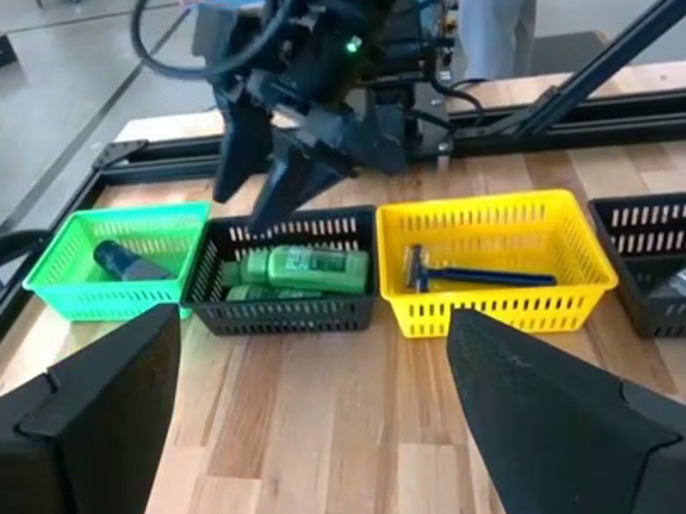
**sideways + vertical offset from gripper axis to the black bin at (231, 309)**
left by 4.1 cm / down by 13.8 cm

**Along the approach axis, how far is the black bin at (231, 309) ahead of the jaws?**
about 29.0 cm

